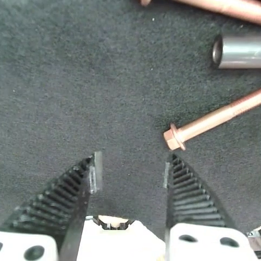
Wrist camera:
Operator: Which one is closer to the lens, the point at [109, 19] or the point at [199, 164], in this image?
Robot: The point at [109, 19]
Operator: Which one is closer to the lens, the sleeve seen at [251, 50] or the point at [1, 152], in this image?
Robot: The sleeve seen at [251, 50]
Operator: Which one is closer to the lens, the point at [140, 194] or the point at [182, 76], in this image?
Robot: The point at [182, 76]
